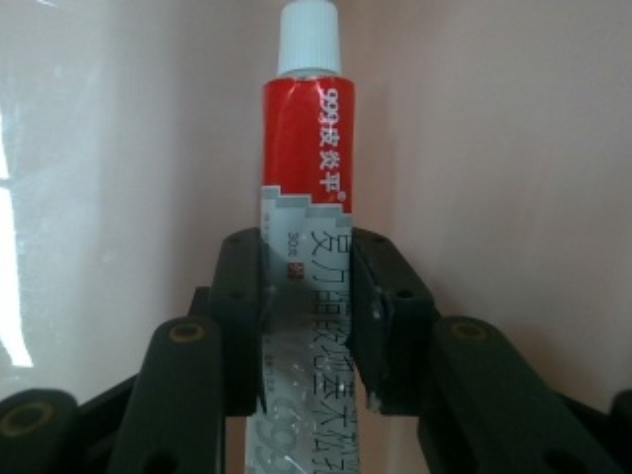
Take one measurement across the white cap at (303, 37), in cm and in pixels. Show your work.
True span ≈ 1.2 cm
Edges: (281, 37), (336, 37)
Span in the image = 336 - 281 = 55 px
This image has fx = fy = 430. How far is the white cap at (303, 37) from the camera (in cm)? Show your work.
Distance = focal length * true span / span in the image = 430 * 1.2 / 55 = 9.4 cm
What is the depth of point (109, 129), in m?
0.144
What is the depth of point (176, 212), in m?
0.154
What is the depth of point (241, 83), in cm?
15.5
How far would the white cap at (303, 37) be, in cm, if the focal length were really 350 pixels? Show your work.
Distance = focal length * true span / span in the image = 350 * 1.2 / 55 = 7.6 cm
